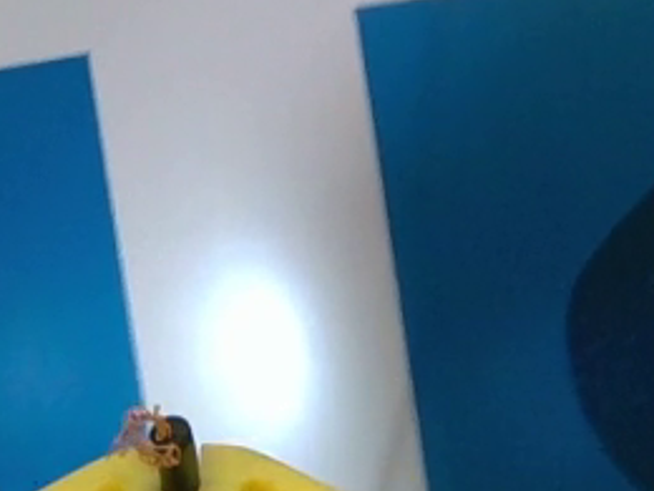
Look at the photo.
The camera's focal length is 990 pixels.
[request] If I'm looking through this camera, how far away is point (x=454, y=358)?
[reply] From where the picture was taken, point (x=454, y=358) is about 46.2 centimetres away.
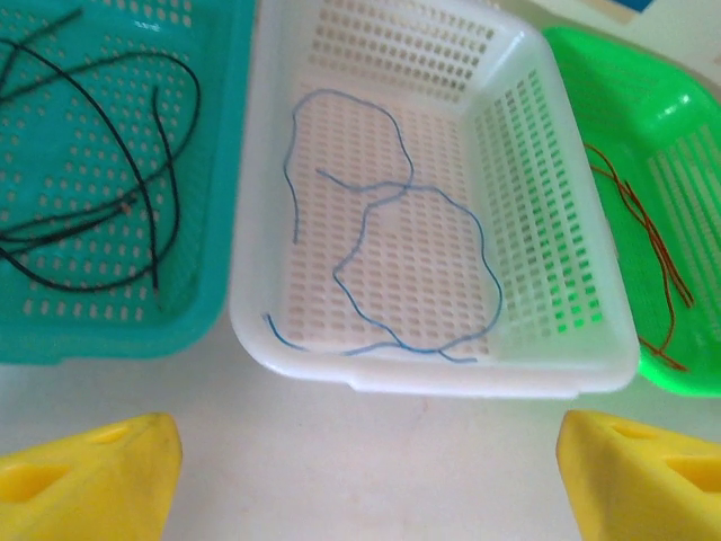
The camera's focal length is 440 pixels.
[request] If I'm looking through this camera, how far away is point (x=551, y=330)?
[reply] From where the picture was taken, point (x=551, y=330) is about 33.8 centimetres away.
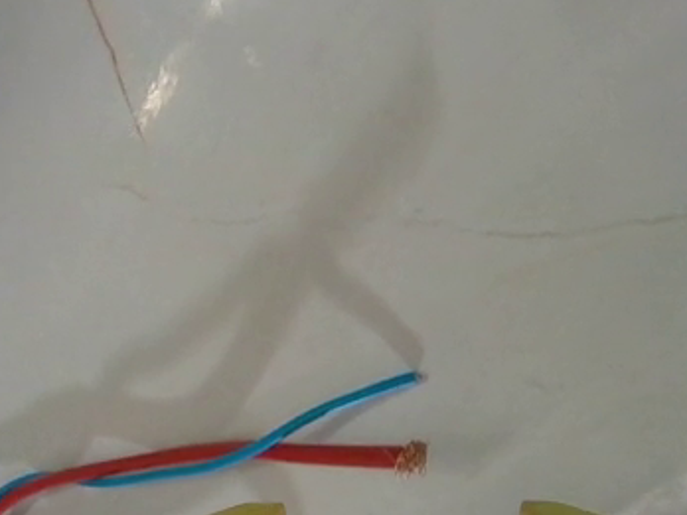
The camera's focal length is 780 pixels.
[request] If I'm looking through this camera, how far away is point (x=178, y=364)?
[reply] From where the picture was taken, point (x=178, y=364) is about 14.3 centimetres away.
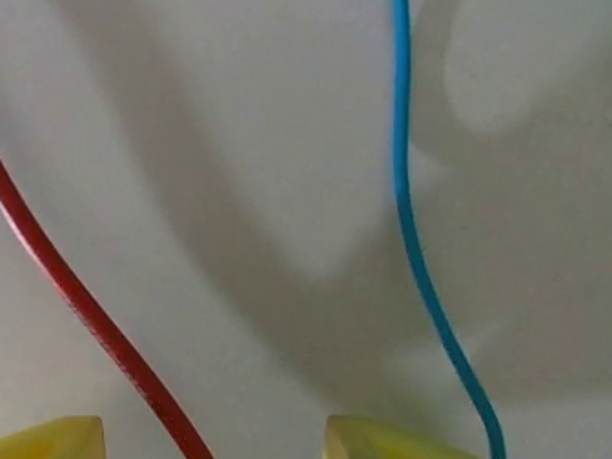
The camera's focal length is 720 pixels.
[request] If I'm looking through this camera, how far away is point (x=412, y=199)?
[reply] From where the picture was taken, point (x=412, y=199) is about 9.9 centimetres away.
